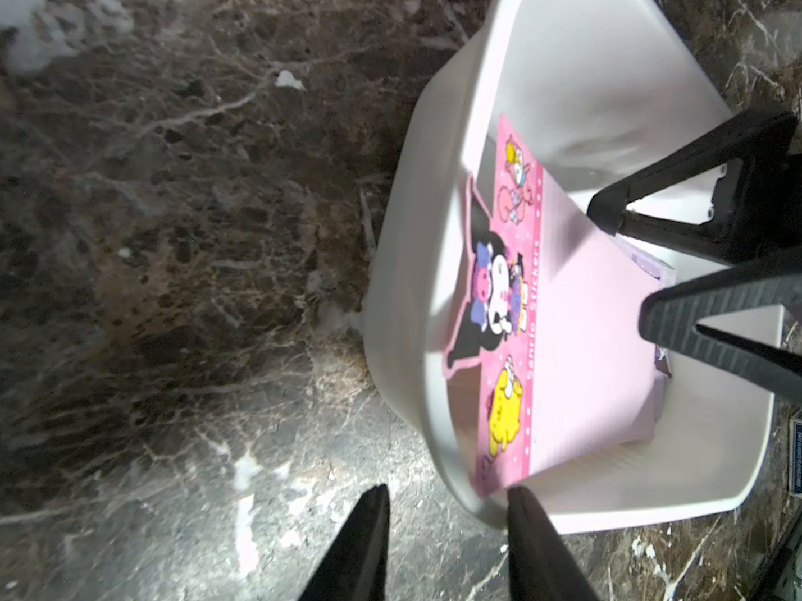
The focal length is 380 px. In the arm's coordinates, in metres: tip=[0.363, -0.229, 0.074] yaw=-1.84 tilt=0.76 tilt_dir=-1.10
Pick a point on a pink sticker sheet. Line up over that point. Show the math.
Pink sticker sheet: pixel (492, 340)
Spot straight below the gripper: (351, 434)
Gap right in the image: about 0.020 m
Gap up in the image: about 0.037 m
Image right, in the arm's axes = (cos(yaw), sin(yaw)) = (cos(-1.84), sin(-1.84)) = (-0.266, -0.964)
Image up, in the arm's axes = (-sin(yaw), cos(yaw)) = (0.964, -0.266)
Move = gap right * image right + gap up * image up = 0.020 * (-0.266, -0.964) + 0.037 * (0.964, -0.266) = (0.030, -0.029) m
Goal = tip + move = (0.363, -0.229) + (0.030, -0.029) = (0.393, -0.258) m
Distance to move = sqrt(0.030^2 + (-0.029)^2) = 0.042 m
Already lined up (within 0.02 m)? 0.042 >= 0.02, so no
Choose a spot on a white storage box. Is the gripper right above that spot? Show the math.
White storage box: pixel (575, 59)
Spot straight below the gripper: (351, 434)
Gap right in the image: about 0.068 m
Gap up in the image: about 0.133 m
Image right, in the arm's axes = (cos(yaw), sin(yaw)) = (cos(-1.84), sin(-1.84)) = (-0.266, -0.964)
Image up, in the arm's axes = (-sin(yaw), cos(yaw)) = (0.964, -0.266)
Move = gap right * image right + gap up * image up = 0.068 * (-0.266, -0.964) + 0.133 * (0.964, -0.266) = (0.110, -0.101) m
Goal = tip + move = (0.363, -0.229) + (0.110, -0.101) = (0.473, -0.330) m
Distance to move = sqrt(0.110^2 + (-0.101)^2) = 0.149 m
Lined up (within 0.02 m)? 0.149 >= 0.02, so no
